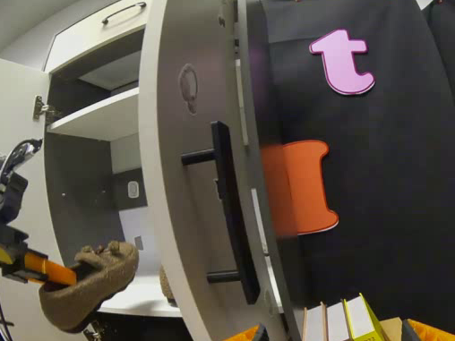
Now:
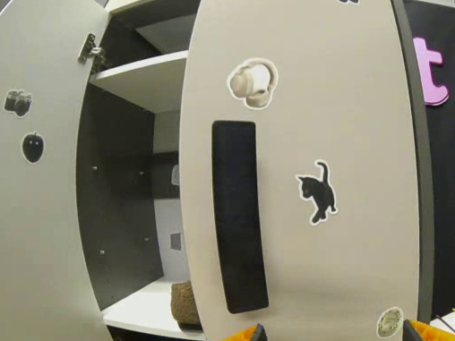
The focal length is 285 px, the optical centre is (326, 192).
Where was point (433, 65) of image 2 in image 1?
[357, 54]
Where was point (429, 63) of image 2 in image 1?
[351, 53]
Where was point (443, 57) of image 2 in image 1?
[368, 45]
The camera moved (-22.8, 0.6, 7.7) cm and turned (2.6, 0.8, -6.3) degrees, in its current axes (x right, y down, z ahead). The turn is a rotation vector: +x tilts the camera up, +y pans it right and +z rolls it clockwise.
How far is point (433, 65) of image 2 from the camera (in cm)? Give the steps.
Same point in image 1: (357, 54)
Lens distortion: too large to triangulate
Estimated depth ≈ 88.7 cm
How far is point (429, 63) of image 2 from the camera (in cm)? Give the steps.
Same point in image 1: (351, 53)
Lens distortion: too large to triangulate
Estimated depth ≈ 87.7 cm
